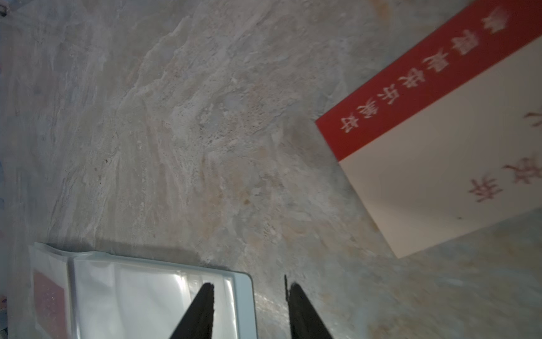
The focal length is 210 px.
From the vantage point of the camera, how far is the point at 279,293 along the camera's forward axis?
16.6cm

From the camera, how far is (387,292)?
0.137 meters

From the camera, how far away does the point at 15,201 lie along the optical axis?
0.391 metres

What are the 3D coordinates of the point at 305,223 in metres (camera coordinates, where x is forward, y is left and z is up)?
(0.157, -0.025, -0.037)

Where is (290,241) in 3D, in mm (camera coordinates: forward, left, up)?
(161, -14, -51)

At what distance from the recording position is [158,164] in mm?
217

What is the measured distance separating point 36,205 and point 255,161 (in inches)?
17.98

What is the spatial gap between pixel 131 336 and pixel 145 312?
0.045 m

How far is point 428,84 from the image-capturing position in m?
0.127

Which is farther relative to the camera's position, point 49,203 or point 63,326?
point 49,203

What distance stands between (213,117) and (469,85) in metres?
0.170

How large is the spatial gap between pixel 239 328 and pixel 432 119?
203mm

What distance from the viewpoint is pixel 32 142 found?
0.346 meters

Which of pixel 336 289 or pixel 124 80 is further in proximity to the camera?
pixel 124 80

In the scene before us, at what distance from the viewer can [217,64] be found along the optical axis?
0.184 m

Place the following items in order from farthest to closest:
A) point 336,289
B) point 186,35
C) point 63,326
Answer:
point 63,326 → point 186,35 → point 336,289

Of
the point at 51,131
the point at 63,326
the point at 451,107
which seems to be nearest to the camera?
the point at 451,107

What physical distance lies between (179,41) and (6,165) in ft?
1.747

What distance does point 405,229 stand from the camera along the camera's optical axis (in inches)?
5.23

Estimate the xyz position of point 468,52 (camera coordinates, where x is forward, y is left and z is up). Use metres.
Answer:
(0.121, -0.103, 0.057)

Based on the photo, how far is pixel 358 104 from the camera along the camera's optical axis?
141 mm

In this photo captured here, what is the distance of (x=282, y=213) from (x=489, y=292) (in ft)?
0.391

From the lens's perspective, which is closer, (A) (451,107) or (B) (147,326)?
(A) (451,107)
